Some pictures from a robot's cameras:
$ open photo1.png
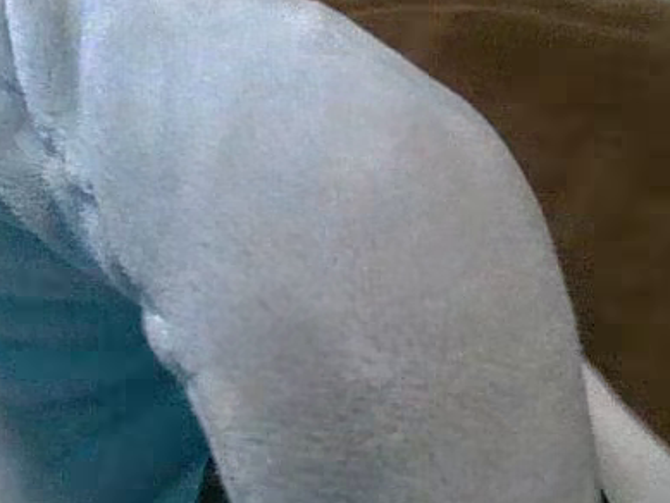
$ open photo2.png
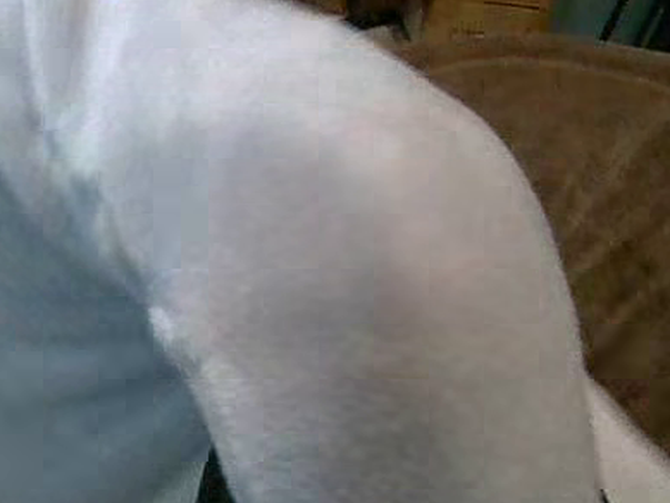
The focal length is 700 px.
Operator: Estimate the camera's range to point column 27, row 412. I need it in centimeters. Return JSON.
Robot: {"estimate_cm": 11.4}
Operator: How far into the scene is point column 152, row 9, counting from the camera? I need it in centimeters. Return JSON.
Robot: {"estimate_cm": 7.9}
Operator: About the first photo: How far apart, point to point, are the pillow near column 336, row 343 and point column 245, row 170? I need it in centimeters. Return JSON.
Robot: {"estimate_cm": 1.7}
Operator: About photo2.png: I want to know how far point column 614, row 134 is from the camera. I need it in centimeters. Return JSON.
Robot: {"estimate_cm": 56.4}
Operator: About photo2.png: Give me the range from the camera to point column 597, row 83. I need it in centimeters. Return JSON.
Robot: {"estimate_cm": 58.3}
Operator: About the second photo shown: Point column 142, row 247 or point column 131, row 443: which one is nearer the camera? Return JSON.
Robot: {"estimate": "point column 142, row 247"}
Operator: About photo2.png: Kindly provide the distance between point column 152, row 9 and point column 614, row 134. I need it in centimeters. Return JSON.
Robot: {"estimate_cm": 54.6}
